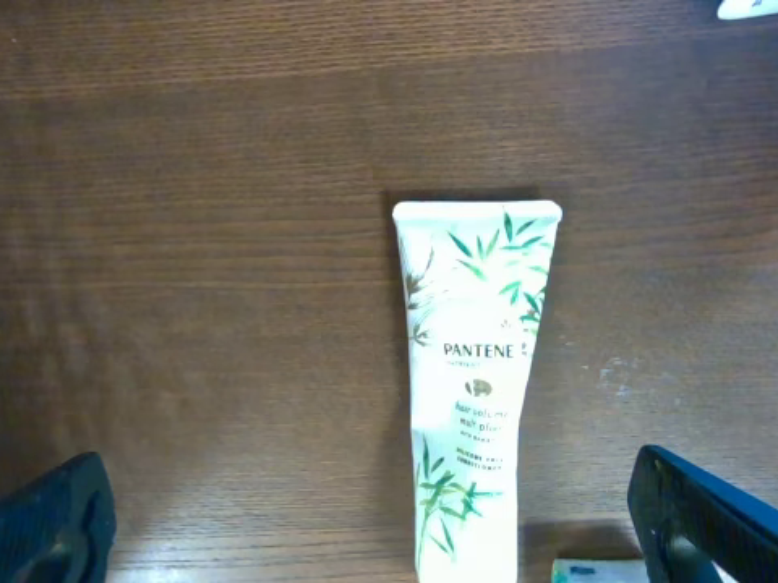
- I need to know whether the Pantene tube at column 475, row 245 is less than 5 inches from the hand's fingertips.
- Nope
